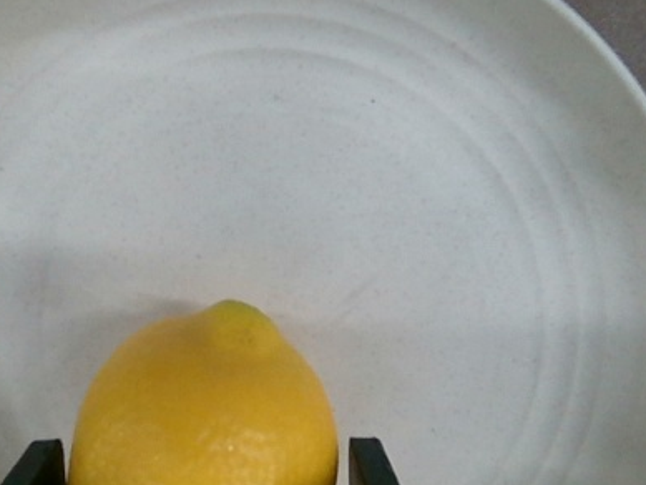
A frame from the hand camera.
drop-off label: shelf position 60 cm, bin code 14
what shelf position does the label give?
60 cm
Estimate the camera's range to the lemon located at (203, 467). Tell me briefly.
About 4.8in.
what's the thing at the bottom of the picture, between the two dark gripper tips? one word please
lemon
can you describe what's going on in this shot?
a yellow lemon sits between the two dark fingers of a gripper at the bottom of the view. behind it is a pale, lightly speckled plate with ridged rings near its rim. a bit of darker surface shows in the top right corner.
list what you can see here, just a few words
a lemon, a plate, gripper fingertips
